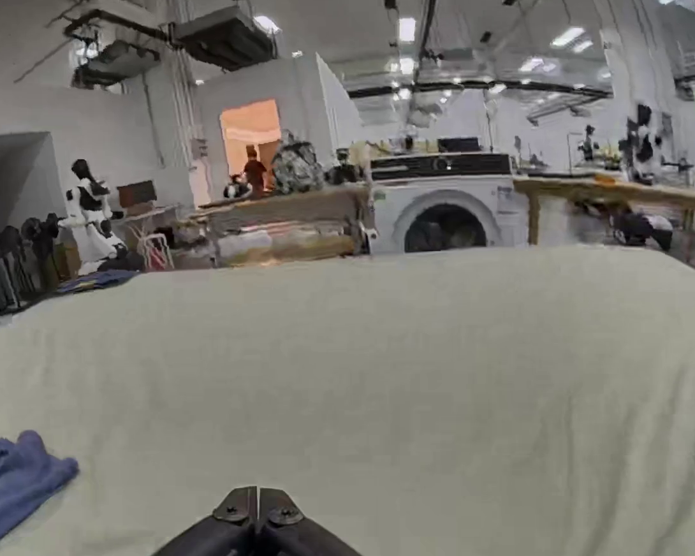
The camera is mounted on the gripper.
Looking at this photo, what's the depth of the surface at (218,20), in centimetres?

Approximately 422.7 cm.

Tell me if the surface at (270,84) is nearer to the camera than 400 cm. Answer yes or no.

No.

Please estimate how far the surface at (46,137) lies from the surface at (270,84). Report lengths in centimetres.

Approximately 379.1 cm.

